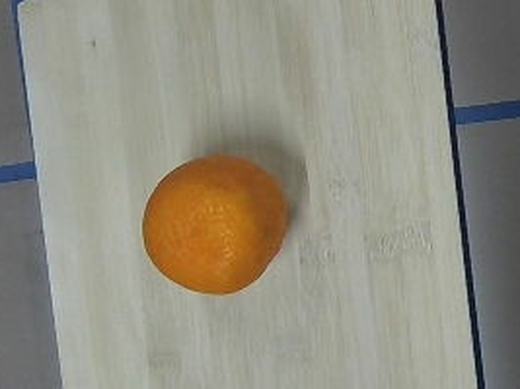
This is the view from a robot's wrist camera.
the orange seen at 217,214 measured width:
7.0 cm
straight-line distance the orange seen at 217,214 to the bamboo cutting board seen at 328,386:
14.0 cm
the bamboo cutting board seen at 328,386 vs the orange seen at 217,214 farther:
the bamboo cutting board
